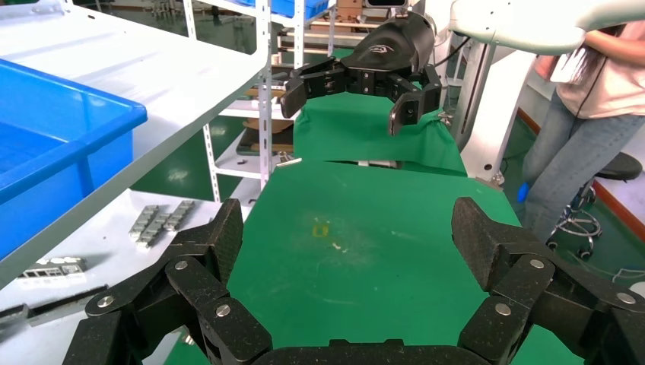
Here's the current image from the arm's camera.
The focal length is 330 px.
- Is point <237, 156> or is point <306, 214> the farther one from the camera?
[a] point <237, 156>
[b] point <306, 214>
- a
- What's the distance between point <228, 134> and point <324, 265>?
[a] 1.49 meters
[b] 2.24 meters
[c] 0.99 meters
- b
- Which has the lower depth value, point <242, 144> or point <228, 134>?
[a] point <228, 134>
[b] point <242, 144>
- b
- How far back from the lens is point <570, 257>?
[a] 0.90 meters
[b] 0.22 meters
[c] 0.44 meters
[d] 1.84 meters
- d
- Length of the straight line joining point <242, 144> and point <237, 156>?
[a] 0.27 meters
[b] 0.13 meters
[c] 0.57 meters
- b
